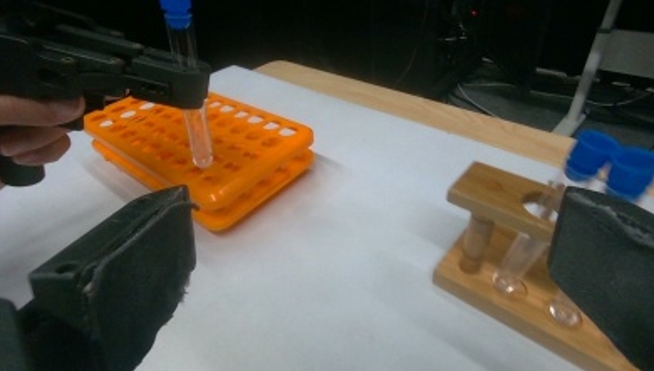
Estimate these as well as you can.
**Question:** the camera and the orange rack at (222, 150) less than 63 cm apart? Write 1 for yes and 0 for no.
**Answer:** 1

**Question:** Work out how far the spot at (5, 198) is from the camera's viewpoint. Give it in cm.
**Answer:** 37.0 cm

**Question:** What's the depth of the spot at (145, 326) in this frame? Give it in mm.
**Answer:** 70 mm

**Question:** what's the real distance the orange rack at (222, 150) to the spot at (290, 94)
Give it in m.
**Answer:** 0.218 m

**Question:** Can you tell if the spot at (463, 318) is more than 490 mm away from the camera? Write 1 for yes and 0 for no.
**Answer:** 0

